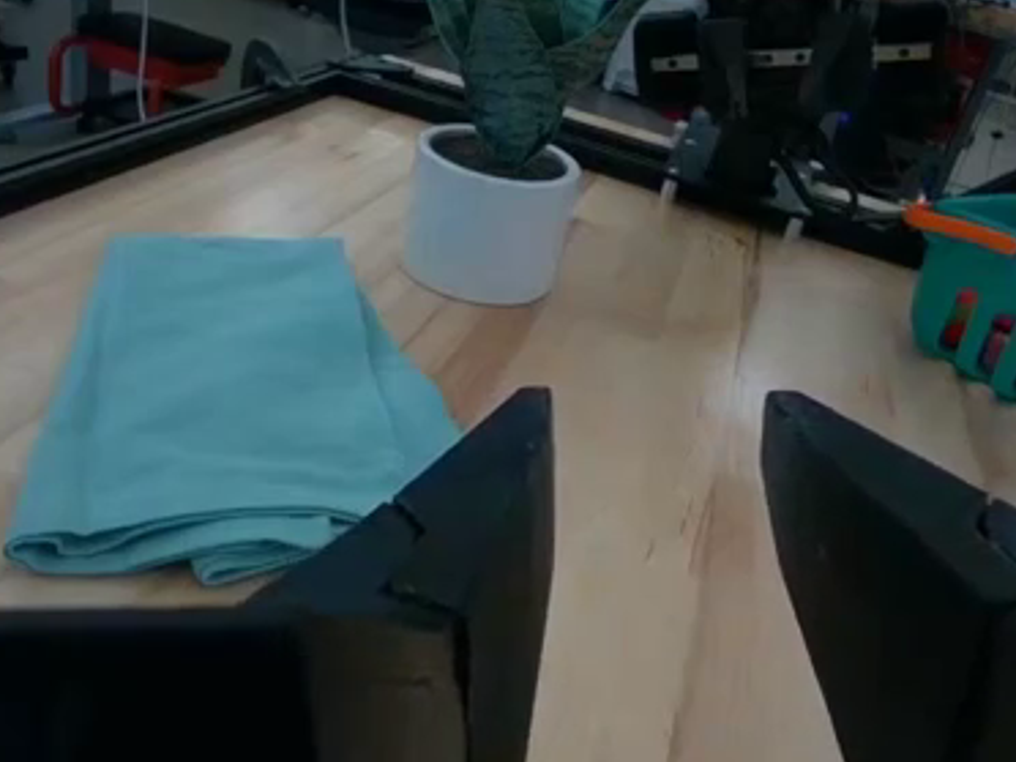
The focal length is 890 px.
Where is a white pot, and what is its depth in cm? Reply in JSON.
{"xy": [484, 219], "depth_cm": 47.5}
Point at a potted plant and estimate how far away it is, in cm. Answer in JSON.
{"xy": [528, 28], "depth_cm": 42.5}
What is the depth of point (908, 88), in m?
0.54
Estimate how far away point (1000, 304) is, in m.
0.53
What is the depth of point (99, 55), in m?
2.77
